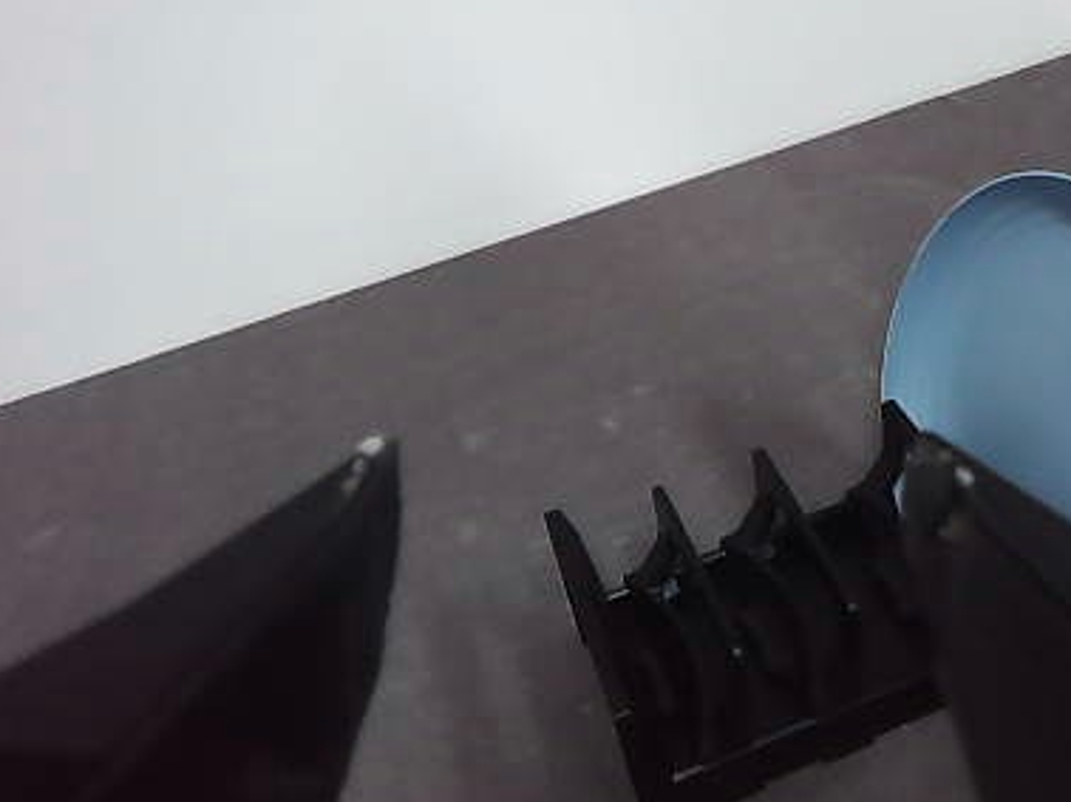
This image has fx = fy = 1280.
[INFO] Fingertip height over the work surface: 40.7 cm
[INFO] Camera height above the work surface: 50.2 cm
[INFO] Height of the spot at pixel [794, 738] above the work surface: 1.6 cm
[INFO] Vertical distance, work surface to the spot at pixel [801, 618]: 2.5 cm
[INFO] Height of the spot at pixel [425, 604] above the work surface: 0.0 cm
